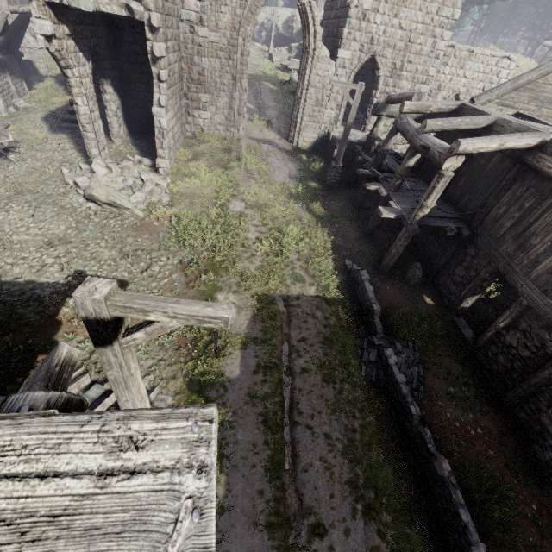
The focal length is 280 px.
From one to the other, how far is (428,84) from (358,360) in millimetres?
17794

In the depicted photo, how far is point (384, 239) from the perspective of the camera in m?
12.4

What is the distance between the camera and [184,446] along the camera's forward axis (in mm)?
979

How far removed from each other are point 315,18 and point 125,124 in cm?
1163

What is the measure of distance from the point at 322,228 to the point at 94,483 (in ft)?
40.2

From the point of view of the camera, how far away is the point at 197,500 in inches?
34.4

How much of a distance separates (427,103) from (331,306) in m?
8.89

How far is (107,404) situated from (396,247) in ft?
32.3

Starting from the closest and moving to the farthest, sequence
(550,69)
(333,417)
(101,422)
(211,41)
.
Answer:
(101,422), (333,417), (550,69), (211,41)

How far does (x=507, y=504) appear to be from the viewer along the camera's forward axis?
20.2 feet

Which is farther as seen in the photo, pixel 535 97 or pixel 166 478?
pixel 535 97

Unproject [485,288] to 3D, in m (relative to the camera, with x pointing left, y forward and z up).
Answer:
(-6.83, 9.02, -0.41)

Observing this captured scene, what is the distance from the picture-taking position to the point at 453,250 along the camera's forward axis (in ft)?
33.6

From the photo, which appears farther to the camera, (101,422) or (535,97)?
(535,97)

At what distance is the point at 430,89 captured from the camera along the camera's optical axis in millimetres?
17875

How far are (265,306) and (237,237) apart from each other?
353 cm

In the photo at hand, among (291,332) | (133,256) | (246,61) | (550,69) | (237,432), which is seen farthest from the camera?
(246,61)

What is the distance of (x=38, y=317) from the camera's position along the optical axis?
7543mm

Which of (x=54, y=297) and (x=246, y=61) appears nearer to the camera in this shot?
(x=54, y=297)

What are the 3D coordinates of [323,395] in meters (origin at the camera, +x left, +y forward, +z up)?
(-1.21, 7.12, -3.08)

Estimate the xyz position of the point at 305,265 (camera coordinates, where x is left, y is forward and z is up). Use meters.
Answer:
(-1.13, 10.48, 0.41)

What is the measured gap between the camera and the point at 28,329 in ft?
23.9

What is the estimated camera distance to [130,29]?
13672mm
